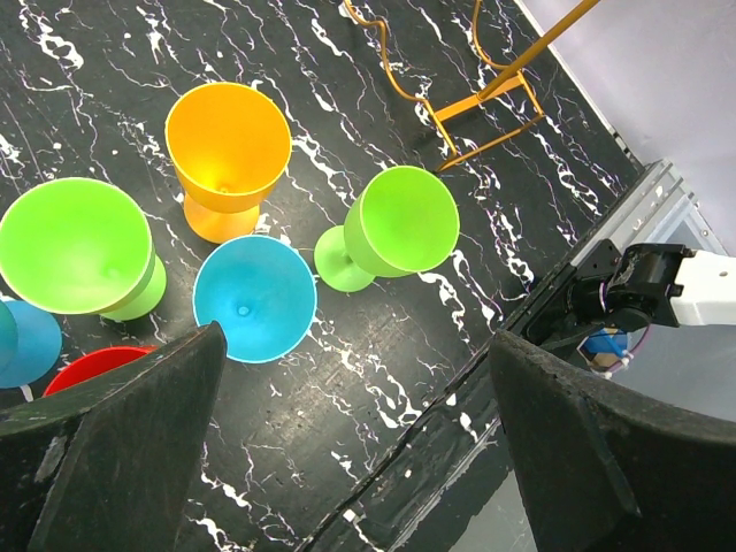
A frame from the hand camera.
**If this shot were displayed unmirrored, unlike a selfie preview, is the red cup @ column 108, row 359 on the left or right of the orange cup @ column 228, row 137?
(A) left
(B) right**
(A) left

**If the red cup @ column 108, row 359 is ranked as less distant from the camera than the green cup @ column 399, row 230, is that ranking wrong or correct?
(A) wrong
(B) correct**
(B) correct

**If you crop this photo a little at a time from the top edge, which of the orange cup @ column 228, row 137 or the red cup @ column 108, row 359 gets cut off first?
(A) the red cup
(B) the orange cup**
(B) the orange cup

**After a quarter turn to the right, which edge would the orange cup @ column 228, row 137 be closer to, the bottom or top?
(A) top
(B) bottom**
(A) top

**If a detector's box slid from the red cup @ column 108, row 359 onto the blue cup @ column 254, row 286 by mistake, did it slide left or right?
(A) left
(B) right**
(B) right

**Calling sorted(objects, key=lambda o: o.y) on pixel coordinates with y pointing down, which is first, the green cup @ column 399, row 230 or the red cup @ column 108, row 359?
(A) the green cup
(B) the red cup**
(A) the green cup

